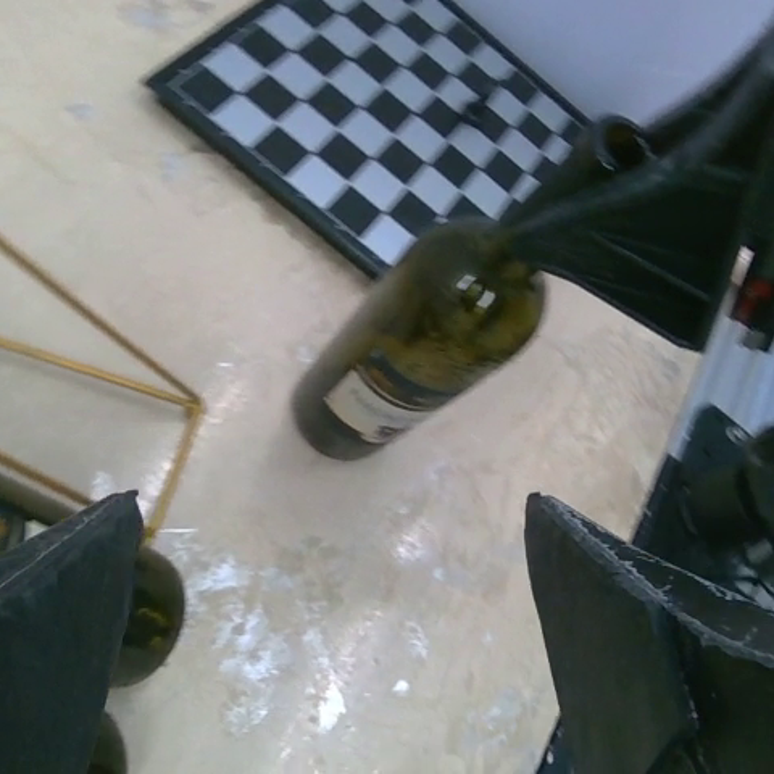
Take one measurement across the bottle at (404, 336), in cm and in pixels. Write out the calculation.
Actual span ≈ 6.7 cm
Opposite edges: (367, 295), (457, 394)
Apparent span = √((457 − 367)² + (394 − 295)²) = 134 px
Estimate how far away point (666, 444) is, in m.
0.59
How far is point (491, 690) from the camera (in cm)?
45.5
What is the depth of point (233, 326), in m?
0.48
